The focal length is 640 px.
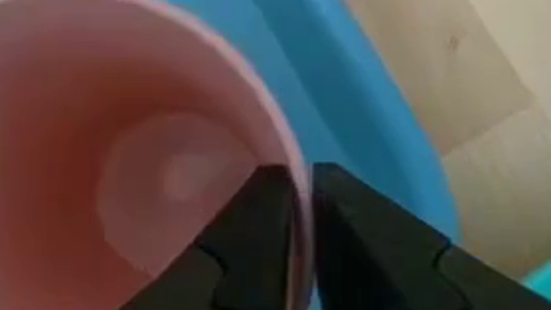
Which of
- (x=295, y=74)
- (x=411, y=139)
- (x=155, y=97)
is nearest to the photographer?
(x=155, y=97)

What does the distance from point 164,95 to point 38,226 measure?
4.3cm

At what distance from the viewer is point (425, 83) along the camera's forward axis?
19.7cm

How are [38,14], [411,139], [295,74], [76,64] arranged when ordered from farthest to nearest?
[295,74] → [411,139] → [76,64] → [38,14]

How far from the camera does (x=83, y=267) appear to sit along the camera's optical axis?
6.36 inches

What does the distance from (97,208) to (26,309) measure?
3.9 cm

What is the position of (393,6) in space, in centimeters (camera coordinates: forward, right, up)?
(19.6, 3.6, 4.6)

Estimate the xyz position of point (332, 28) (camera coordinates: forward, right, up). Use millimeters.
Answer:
(174, 15, 35)

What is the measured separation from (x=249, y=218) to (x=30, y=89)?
2.61 inches

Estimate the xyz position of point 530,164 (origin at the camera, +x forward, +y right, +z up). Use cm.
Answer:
(19.7, 7.6, -0.2)

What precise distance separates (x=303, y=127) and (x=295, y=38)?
0.089 ft

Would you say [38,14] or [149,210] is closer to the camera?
[38,14]

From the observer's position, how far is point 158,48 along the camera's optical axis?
11.8cm

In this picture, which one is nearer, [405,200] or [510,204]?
[405,200]

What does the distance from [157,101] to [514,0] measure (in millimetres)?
113

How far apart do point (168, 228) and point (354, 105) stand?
0.199ft

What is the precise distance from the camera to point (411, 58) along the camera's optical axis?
7.76 inches

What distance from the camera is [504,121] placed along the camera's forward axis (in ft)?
0.646

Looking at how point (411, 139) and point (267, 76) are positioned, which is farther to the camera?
point (267, 76)

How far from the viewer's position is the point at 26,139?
0.453 feet

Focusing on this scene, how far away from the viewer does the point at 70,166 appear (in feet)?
0.521

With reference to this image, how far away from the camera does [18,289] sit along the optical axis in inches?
5.51

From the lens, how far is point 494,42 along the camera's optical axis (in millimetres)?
195
